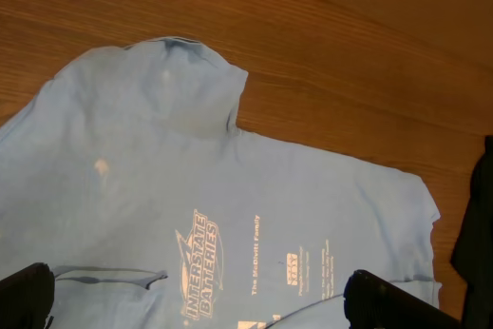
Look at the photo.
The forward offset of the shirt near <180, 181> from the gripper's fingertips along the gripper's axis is 25.1 cm.
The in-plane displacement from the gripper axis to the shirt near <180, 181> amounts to 2.4 cm left and 9.8 cm down.
